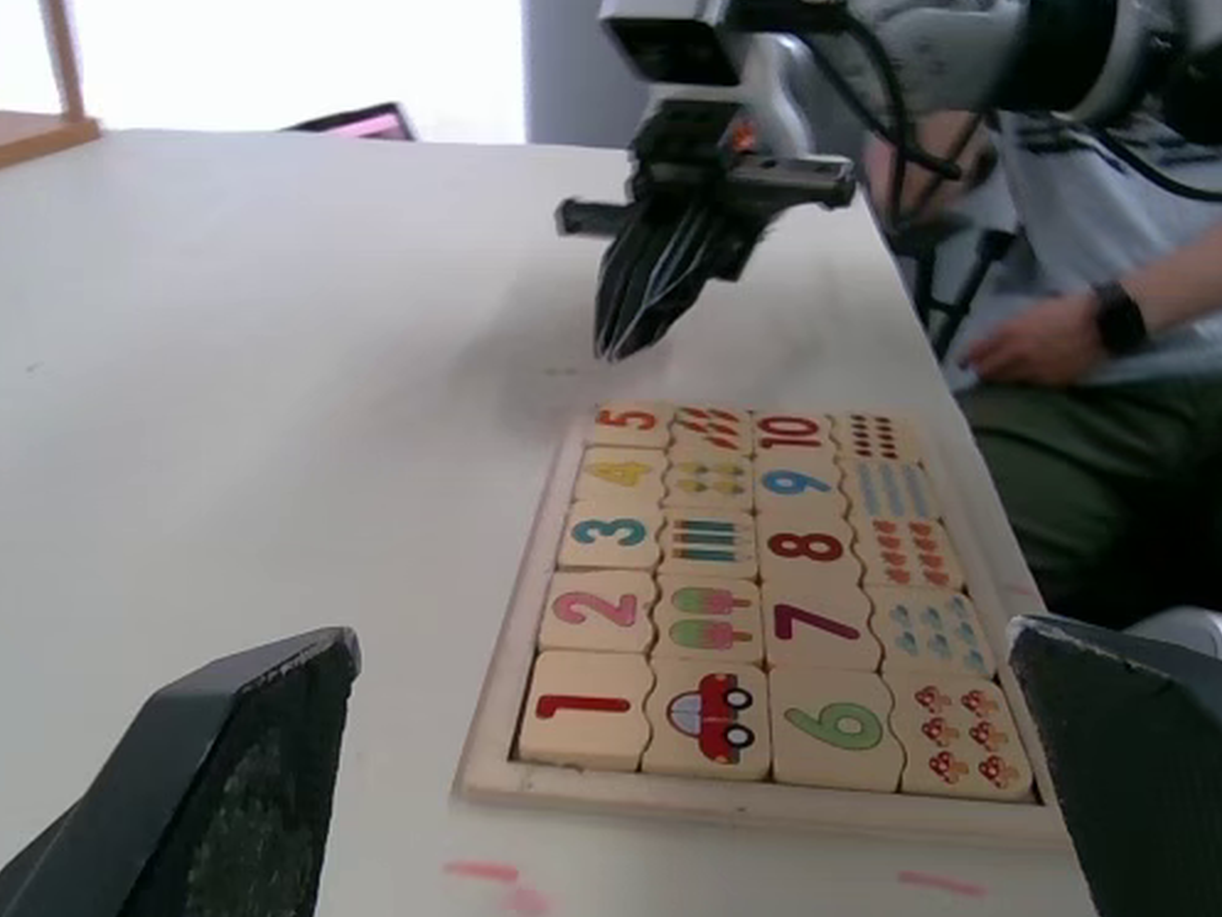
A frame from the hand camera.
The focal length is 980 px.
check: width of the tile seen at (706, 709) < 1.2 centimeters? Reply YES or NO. NO
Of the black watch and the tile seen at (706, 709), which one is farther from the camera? the black watch
